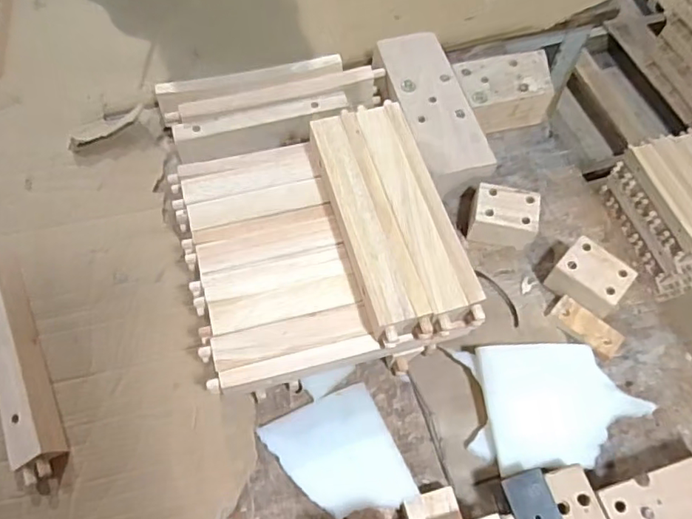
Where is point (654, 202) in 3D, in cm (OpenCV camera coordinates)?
(67.1, -12.5, 124.9)

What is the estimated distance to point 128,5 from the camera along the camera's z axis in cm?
86.2

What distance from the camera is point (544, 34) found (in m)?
0.883

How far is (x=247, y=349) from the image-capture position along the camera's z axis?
0.540m

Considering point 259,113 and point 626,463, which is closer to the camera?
point 626,463

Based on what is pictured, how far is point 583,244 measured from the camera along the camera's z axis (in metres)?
0.643

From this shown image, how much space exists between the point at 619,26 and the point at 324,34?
5.178ft

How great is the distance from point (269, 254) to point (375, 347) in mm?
146

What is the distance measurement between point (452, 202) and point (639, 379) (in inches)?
11.50

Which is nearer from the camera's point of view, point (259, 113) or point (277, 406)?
point (277, 406)

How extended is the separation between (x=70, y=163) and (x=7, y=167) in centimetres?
7.4

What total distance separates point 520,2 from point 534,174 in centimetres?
33.0

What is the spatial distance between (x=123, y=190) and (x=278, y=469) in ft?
1.277

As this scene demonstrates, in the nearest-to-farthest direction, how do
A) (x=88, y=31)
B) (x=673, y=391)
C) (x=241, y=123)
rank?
(x=673, y=391)
(x=241, y=123)
(x=88, y=31)

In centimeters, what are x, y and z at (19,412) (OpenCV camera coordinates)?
(-32.0, 14.9, 55.2)

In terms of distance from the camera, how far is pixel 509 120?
75.7cm

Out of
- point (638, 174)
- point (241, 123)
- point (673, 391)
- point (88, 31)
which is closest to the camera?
point (673, 391)

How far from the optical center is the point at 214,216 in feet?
1.979

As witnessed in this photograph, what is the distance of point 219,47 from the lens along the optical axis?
0.819 metres

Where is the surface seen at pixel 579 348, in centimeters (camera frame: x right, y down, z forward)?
(25.1, 9.6, 61.5)

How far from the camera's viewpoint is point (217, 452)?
56.4 cm

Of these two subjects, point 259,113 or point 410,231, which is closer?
point 410,231

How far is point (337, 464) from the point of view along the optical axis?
1.801ft
